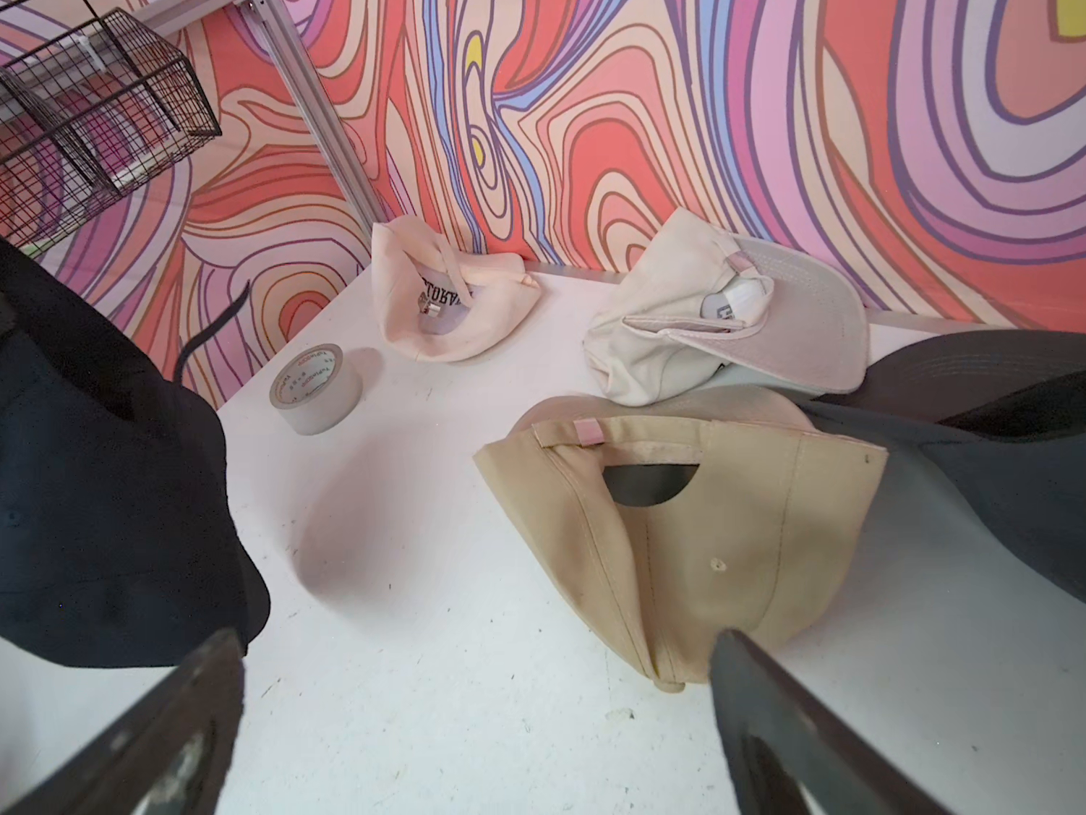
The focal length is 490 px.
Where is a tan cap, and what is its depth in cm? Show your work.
Position in the image: (704, 563)
Endpoints: (561, 592), (808, 421)
Span in pixels = sqrt((808 - 561)^2 + (592 - 421)^2) = 300 px
Real span: about 16.5 cm
Distance from the camera = focal length * real span / span in pixels = 490 * 16.5 / 300 = 26.9 cm
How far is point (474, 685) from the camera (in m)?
0.328
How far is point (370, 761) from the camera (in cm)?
32.1
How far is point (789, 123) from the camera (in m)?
0.386
